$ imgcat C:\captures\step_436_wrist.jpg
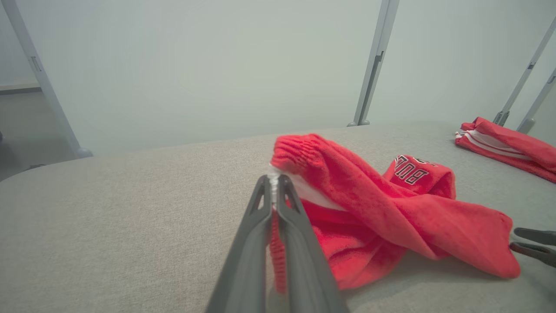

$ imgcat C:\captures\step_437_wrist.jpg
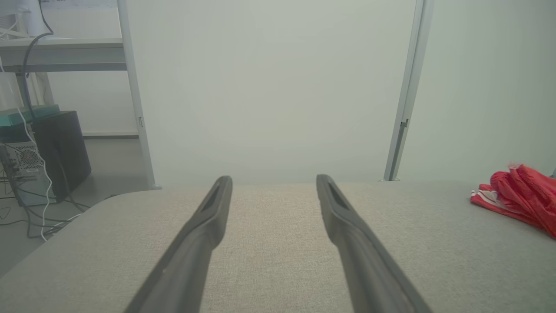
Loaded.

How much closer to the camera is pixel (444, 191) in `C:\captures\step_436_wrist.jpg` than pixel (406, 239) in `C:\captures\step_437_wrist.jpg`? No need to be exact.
4 inches

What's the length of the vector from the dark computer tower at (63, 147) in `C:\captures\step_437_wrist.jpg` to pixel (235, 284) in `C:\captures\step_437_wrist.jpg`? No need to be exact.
~61 inches

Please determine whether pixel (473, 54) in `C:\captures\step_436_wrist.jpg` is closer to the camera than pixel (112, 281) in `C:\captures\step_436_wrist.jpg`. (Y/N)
N

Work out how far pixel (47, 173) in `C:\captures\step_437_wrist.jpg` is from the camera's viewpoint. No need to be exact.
~41 inches

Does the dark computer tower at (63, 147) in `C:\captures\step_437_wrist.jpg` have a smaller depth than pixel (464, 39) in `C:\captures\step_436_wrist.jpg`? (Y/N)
N

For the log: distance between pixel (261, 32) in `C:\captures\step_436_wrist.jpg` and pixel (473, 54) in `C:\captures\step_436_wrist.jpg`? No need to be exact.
~37 inches

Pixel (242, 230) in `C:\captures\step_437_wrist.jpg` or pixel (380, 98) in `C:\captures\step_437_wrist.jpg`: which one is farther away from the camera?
pixel (380, 98) in `C:\captures\step_437_wrist.jpg`

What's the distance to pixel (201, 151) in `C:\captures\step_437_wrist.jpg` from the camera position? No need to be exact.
~32 inches

